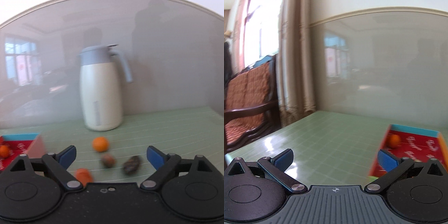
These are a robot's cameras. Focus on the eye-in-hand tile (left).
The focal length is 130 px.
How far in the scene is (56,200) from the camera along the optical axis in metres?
0.041

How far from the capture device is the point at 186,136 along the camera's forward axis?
323 mm

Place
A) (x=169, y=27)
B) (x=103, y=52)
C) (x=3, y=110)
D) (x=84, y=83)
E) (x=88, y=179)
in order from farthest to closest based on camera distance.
(x=3, y=110) → (x=169, y=27) → (x=84, y=83) → (x=103, y=52) → (x=88, y=179)

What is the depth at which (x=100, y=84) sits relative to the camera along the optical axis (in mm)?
357

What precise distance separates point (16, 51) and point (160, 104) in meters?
0.677

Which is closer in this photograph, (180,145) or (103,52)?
(180,145)

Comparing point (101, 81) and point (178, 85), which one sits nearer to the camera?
point (101, 81)

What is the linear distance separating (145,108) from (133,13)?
39.9 centimetres

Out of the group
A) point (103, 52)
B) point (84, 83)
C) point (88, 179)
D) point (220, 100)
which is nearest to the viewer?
point (88, 179)

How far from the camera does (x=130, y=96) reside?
0.496 metres

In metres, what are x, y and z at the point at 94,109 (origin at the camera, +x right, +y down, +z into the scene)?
(-0.051, -0.008, 0.374)

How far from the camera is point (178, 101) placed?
1.677 feet

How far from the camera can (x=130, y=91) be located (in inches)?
19.26

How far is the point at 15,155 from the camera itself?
0.931ft

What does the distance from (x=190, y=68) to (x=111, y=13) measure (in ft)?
1.324

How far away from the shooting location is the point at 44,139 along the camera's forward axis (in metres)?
0.376

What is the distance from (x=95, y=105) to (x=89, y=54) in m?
0.150

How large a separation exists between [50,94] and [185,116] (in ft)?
1.771

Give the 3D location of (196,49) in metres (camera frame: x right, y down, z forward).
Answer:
(0.387, -0.290, 0.441)

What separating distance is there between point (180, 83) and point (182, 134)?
0.259m

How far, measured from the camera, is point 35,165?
76mm

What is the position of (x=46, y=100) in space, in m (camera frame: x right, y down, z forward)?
(-0.269, -0.048, 0.480)

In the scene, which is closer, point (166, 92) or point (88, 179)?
point (88, 179)
